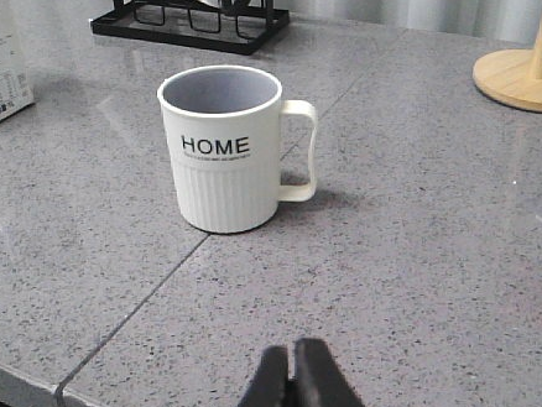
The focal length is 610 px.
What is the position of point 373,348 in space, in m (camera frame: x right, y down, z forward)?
(0.058, 0.083, 0.345)

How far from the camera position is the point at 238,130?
38.6 centimetres

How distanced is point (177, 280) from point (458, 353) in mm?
179

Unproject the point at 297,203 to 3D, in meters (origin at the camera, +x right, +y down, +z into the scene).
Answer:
(0.020, 0.000, 0.467)

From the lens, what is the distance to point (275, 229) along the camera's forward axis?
44.0cm

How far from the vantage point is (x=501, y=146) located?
1.740 ft

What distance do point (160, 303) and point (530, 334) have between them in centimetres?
22.2

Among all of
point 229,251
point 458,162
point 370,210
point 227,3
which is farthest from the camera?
point 227,3

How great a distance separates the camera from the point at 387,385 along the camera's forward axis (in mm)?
324

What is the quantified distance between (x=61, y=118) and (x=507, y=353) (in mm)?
450

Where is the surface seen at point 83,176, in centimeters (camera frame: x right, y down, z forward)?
(-15.3, -2.2, 50.5)

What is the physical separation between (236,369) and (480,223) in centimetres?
21.5

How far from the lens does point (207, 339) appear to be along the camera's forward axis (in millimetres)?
354

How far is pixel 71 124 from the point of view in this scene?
580 mm

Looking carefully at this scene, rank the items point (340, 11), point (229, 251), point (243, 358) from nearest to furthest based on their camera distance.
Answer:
1. point (243, 358)
2. point (229, 251)
3. point (340, 11)

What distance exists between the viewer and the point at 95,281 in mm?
400

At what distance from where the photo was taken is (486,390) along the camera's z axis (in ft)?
1.05

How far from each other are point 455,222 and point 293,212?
4.67 inches

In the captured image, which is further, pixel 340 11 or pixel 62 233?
pixel 340 11

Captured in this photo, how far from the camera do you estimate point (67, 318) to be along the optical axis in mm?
373

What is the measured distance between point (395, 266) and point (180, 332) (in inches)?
5.80

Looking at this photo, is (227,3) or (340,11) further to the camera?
(340,11)

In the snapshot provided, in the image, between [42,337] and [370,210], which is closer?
[42,337]
